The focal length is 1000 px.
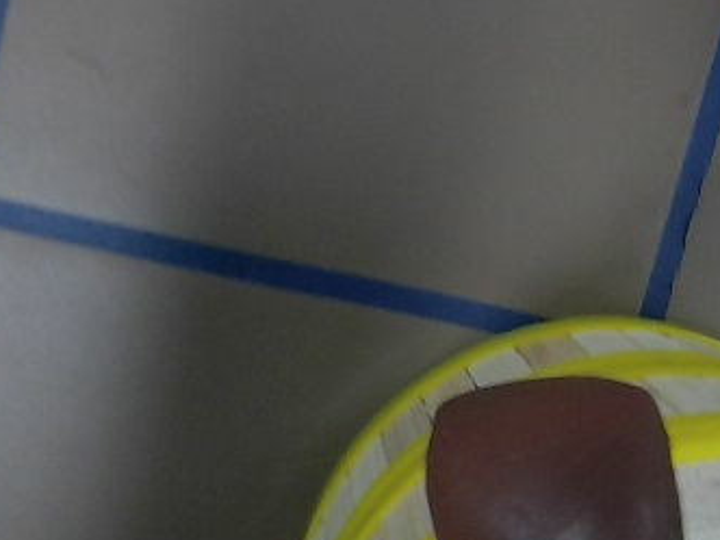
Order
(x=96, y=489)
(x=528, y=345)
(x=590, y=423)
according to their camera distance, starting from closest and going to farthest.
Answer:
(x=590, y=423) < (x=528, y=345) < (x=96, y=489)

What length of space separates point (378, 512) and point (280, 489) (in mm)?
81

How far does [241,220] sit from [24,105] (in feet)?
0.26

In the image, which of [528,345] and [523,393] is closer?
[523,393]

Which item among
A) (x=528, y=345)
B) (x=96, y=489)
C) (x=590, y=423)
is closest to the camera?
(x=590, y=423)

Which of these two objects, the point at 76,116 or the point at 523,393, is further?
the point at 76,116

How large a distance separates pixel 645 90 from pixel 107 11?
0.18 metres

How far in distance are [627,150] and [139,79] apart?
0.17 meters

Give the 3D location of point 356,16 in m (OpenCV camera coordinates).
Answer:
(-0.001, -0.085, 0.336)

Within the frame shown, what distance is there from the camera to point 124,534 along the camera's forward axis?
0.36 meters

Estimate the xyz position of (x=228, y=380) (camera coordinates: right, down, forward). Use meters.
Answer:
(-0.045, 0.038, 0.355)

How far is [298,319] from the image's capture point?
0.35m

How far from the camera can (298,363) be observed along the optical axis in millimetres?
355

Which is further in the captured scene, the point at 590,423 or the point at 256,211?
the point at 256,211

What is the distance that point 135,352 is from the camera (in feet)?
1.16

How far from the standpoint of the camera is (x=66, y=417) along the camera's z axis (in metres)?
0.35

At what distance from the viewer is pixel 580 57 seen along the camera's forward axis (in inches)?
13.39

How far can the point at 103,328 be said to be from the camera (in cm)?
35.0

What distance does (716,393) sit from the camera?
0.861ft

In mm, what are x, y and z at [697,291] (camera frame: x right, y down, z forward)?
(123, 8, 356)

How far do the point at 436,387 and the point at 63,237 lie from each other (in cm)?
13.3

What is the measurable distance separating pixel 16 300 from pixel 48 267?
15mm

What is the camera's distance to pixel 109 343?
13.84 inches
